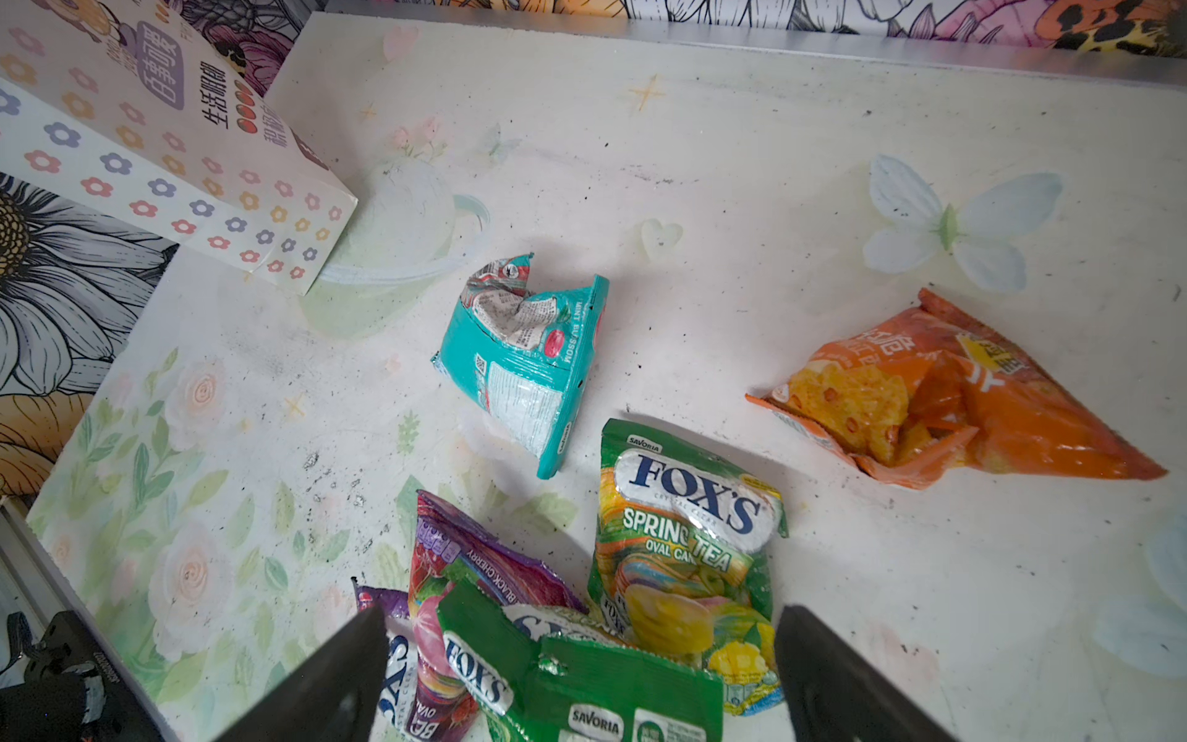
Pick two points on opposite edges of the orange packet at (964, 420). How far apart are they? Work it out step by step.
Real span ≈ 8.5 cm
Endpoints: (922, 489), (1012, 343)
Apparent span = √((1012 − 922)² + (489 − 343)²) = 172 px
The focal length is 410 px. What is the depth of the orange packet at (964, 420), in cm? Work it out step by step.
Depth = focal length × real span / apparent span = 410 × 8.5 / 172 = 20.3 cm
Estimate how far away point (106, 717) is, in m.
0.374
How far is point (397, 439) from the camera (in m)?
0.361
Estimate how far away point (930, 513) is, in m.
0.239
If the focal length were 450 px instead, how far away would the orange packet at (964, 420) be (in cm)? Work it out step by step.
Depth = focal length × real span / apparent span = 450 × 8.5 / 172 = 22.2 cm
